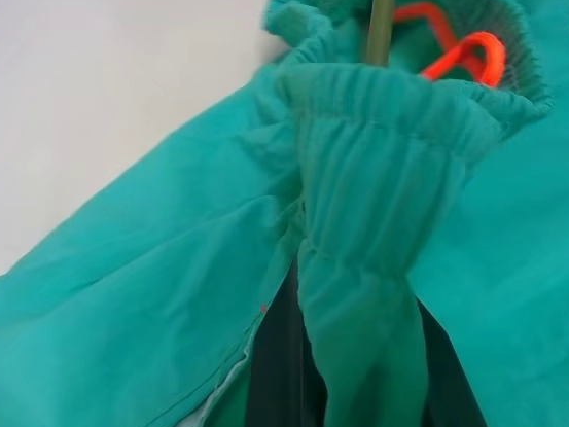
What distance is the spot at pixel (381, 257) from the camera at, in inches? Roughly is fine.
2 in
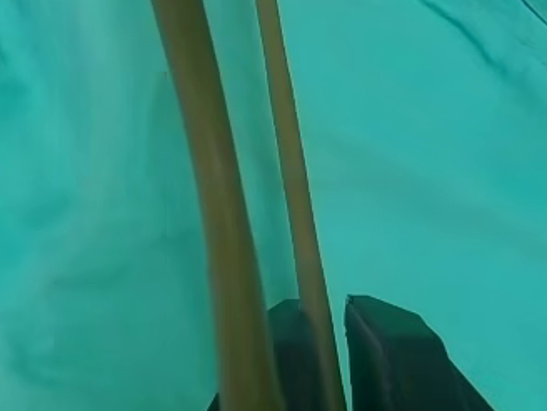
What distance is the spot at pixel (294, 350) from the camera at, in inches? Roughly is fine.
3 in
